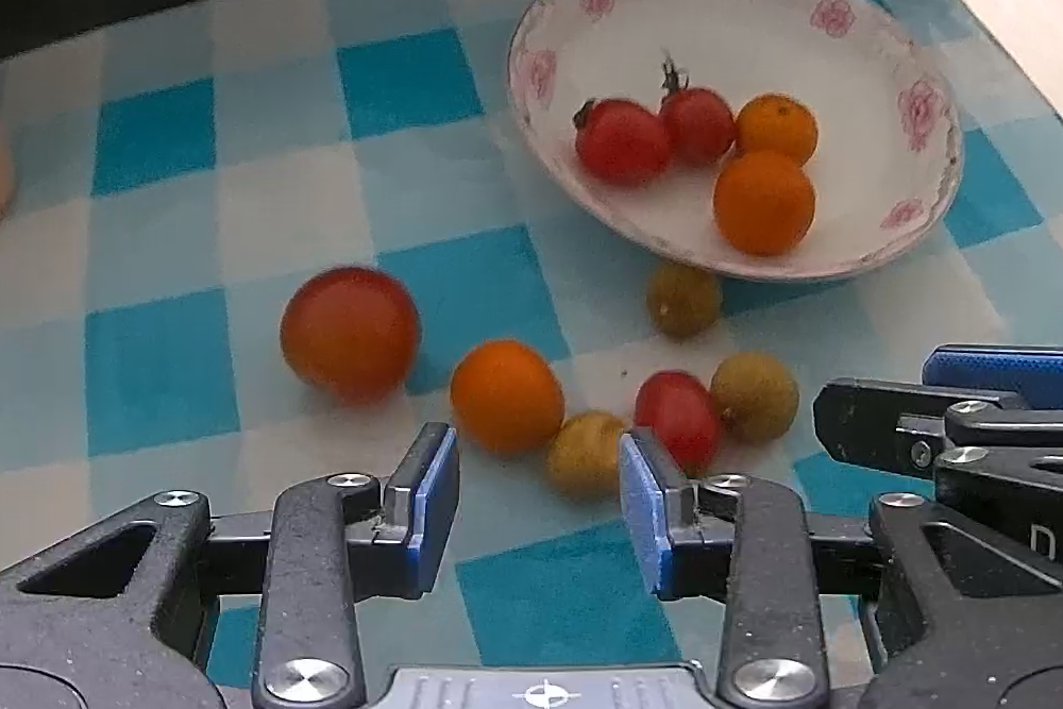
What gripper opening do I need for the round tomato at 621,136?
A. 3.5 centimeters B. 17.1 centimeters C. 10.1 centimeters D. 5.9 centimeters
A.
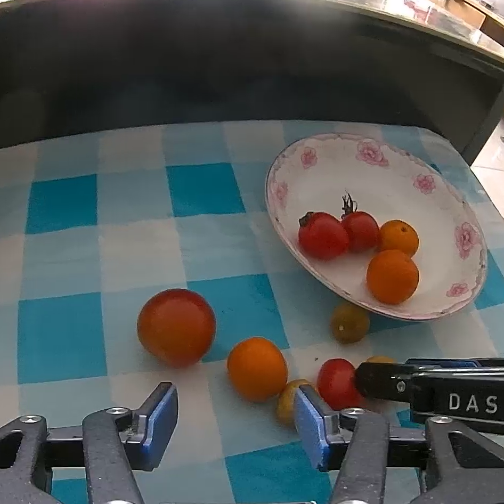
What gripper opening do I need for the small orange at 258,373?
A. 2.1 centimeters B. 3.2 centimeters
B.
